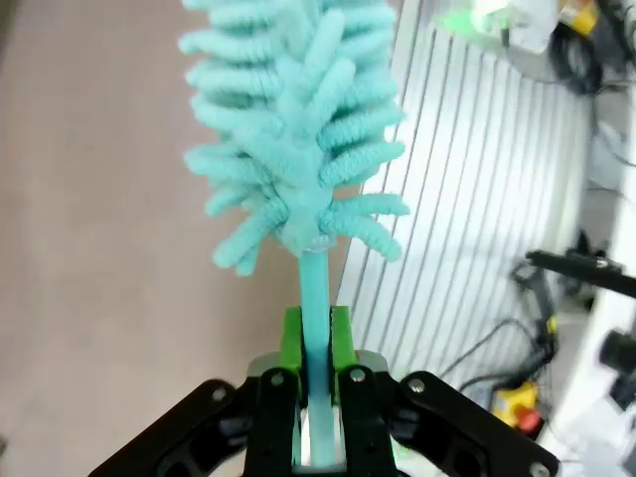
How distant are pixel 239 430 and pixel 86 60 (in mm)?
346

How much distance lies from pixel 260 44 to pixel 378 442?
11.9 cm

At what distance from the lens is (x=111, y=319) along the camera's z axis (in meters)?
0.311

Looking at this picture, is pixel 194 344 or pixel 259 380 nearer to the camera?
pixel 259 380

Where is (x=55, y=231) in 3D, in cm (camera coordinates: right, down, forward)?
(-25.5, -1.3, 28.5)

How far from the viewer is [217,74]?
0.106 metres

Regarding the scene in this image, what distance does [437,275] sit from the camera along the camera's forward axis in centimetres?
53.4

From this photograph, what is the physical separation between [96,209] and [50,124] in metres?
0.101

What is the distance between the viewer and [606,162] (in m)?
0.526

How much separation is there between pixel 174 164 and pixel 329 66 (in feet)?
0.785

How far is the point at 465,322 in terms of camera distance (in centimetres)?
55.8

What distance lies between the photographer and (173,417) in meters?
0.086

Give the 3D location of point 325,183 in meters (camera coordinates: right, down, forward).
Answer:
(0.002, -0.019, 0.113)

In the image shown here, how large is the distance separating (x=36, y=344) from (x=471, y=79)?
68.5 cm

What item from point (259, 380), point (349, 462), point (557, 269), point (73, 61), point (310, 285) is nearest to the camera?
point (349, 462)

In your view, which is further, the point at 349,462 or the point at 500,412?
the point at 500,412

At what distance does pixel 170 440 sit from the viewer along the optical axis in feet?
0.258

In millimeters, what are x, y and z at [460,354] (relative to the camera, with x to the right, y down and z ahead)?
(243, 188, 565)

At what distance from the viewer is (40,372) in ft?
0.982

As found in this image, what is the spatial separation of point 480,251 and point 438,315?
123mm

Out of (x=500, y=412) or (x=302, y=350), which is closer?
(x=302, y=350)

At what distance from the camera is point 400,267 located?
20.41 inches

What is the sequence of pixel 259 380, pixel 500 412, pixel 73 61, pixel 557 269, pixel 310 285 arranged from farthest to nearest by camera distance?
1. pixel 500 412
2. pixel 557 269
3. pixel 73 61
4. pixel 310 285
5. pixel 259 380
